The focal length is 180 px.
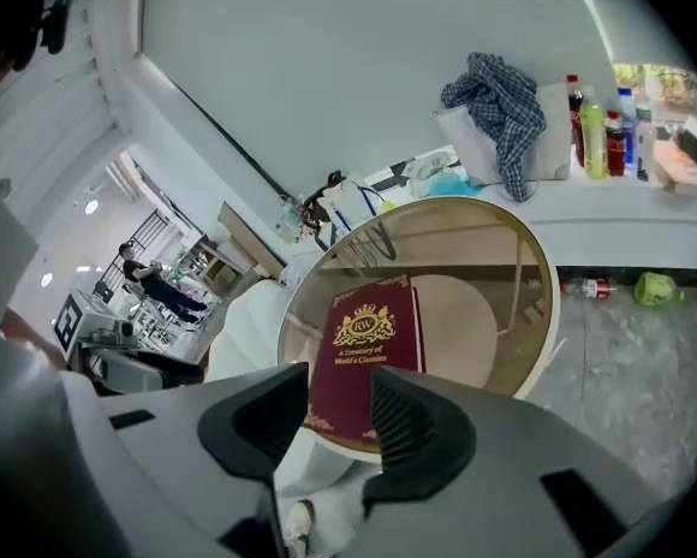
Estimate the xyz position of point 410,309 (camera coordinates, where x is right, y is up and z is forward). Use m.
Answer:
(0.082, -0.040, 0.234)

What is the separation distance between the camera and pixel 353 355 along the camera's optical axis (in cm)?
23.5

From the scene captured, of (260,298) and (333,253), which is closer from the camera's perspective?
(333,253)

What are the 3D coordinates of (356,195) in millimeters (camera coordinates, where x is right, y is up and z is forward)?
(33, 337, 696)

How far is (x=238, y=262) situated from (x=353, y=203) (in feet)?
6.845

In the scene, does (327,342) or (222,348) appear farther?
(222,348)

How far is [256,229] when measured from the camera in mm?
1414

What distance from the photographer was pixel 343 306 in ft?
1.025

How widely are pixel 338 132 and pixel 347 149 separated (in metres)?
0.088

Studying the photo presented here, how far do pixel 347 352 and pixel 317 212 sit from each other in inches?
38.90

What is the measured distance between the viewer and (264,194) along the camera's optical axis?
47.71 inches

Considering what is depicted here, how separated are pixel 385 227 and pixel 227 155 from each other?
1.271 m

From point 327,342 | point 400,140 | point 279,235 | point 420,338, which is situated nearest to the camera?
point 420,338

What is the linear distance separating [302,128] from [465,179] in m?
0.775

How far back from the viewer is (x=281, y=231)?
1248 millimetres

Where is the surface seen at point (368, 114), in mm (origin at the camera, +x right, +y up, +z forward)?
(84, 631, 559)

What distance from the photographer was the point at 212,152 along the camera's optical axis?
92.1cm

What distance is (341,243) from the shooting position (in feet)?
2.056

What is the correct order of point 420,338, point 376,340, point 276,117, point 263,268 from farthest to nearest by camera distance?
point 263,268 > point 276,117 > point 376,340 > point 420,338

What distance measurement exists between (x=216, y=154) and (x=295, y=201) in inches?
26.64

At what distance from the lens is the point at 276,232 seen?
1263 mm

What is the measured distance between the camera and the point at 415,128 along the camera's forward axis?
1.721 ft

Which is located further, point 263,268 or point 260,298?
point 263,268
